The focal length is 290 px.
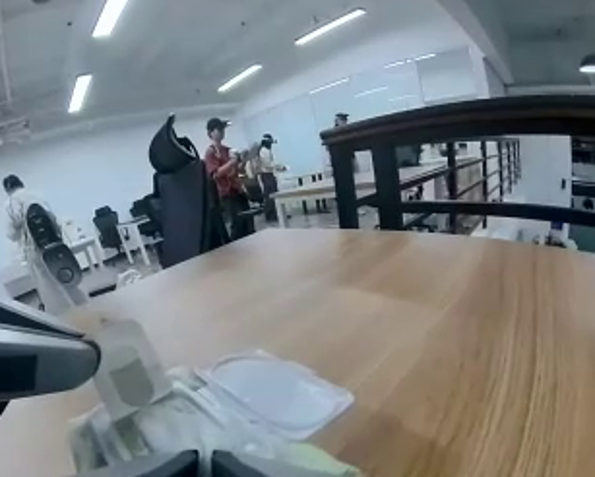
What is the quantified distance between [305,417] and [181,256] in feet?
3.165

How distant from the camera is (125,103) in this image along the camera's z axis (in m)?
4.765

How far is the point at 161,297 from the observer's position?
488 millimetres

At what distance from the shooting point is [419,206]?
2.796ft

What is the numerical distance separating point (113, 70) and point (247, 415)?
228.63 inches

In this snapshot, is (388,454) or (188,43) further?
(188,43)

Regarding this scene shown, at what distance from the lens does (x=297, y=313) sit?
0.367 meters

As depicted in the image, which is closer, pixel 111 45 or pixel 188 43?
pixel 111 45

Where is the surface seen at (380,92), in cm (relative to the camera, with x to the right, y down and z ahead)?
(145.1, -243.9, 503.0)

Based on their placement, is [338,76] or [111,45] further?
[338,76]

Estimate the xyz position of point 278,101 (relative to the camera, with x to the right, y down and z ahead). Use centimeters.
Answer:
(-27.7, -264.2, 572.3)

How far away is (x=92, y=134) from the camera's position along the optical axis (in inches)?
172.99

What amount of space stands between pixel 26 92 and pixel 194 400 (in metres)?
5.735

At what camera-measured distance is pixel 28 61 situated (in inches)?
110.94

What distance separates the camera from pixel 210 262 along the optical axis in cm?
67.6

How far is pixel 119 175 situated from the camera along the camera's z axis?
4.740 metres

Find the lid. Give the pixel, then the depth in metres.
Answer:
(272, 390), 0.156 metres

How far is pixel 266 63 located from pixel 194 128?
1.854 metres
